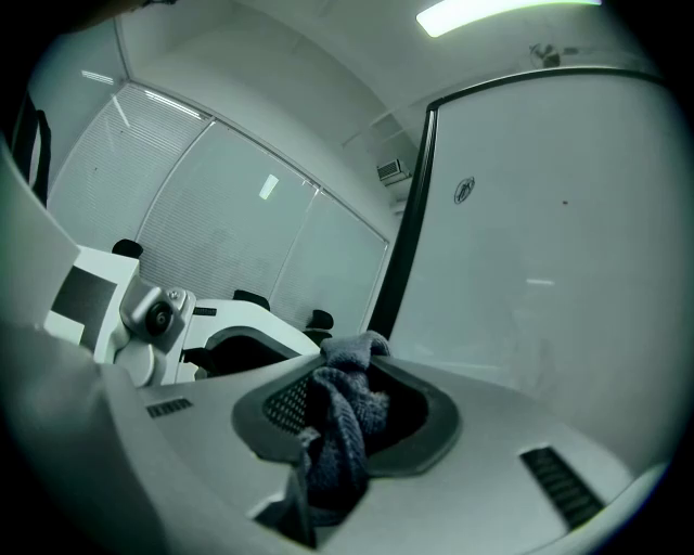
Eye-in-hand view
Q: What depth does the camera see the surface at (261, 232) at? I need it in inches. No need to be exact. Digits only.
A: 47
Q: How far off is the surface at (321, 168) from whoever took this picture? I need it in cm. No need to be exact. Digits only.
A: 143
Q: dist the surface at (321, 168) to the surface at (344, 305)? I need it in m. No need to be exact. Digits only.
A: 1.43
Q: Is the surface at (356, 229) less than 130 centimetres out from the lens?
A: no
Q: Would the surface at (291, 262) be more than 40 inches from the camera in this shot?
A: yes
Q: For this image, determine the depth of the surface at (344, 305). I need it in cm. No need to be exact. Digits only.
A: 176
